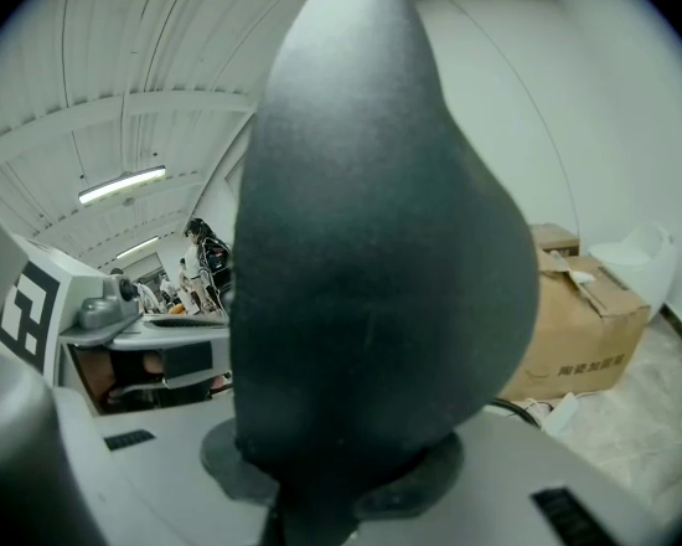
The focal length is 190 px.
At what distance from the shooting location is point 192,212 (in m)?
3.74

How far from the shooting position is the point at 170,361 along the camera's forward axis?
71 mm

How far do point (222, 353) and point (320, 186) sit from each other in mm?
109

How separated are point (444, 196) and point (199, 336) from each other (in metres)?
0.13

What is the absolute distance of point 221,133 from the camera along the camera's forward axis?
214.3 cm

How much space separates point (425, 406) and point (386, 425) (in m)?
0.01

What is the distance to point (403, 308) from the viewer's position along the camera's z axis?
0.131 ft

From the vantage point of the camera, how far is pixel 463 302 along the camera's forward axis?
0.04 meters

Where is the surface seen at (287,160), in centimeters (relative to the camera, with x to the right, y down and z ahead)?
(-1.3, -2.8, 4.3)

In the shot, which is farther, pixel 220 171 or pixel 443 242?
pixel 220 171

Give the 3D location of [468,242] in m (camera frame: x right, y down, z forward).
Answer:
(0.031, -0.008, 0.040)

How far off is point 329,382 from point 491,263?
0.05 meters

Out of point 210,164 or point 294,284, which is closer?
point 294,284

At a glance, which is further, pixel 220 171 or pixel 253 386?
pixel 220 171

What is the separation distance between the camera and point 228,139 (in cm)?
218.1

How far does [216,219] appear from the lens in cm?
334.4

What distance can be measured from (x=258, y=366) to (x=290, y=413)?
0.58 inches

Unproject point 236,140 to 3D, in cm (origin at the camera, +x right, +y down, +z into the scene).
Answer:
(-160.0, -207.8, 236.5)

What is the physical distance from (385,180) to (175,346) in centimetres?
12.1

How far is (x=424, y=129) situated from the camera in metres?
0.04

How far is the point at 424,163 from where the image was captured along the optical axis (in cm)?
4.2
